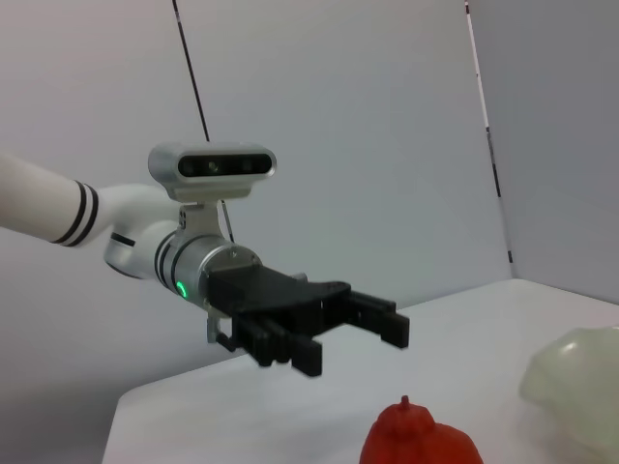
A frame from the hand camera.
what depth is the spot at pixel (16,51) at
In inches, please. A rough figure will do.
30 in.

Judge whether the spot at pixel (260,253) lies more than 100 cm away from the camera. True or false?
False

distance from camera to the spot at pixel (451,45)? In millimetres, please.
Close to 851 mm.

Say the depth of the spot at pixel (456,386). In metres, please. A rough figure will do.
I'd say 0.58 m.

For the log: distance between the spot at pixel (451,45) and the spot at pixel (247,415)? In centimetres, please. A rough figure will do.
roughly 58 cm

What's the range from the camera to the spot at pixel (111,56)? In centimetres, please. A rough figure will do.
Somewhere near 77 cm.

